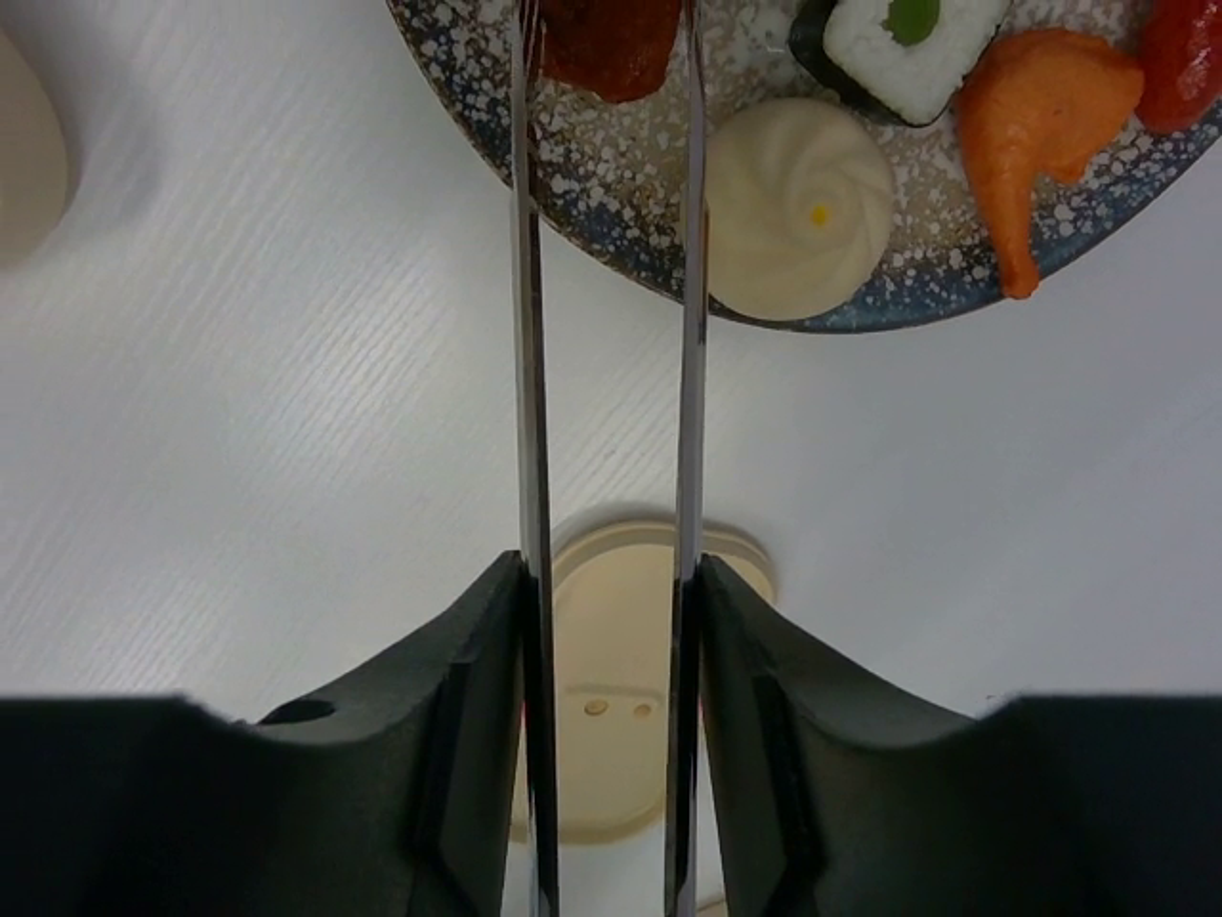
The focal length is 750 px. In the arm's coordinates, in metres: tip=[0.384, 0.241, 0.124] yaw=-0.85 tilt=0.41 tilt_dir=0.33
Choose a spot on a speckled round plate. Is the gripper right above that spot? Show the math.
Speckled round plate: pixel (608, 157)
Going straight down, the gripper lands at: (557, 366)
Gap right in the picture ≈ 0.016 m
Gap up in the picture ≈ 0.066 m
Picture right, in the arm's axes = (cos(yaw), sin(yaw)) = (cos(-0.85), sin(-0.85)) = (0.660, -0.751)
Picture up, in the arm's axes = (-sin(yaw), cos(yaw)) = (0.751, 0.660)
Move = gap right × picture right + gap up × picture up = 0.016 × (0.660, -0.751) + 0.066 × (0.751, 0.660) = (0.060, 0.032) m
New position = tip + move = (0.384, 0.241) + (0.060, 0.032) = (0.444, 0.273) m
Distance to move = √(0.060² + 0.032²) = 0.068 m
Lined up (within 0.02 m)? 0.068 ≥ 0.02, so no
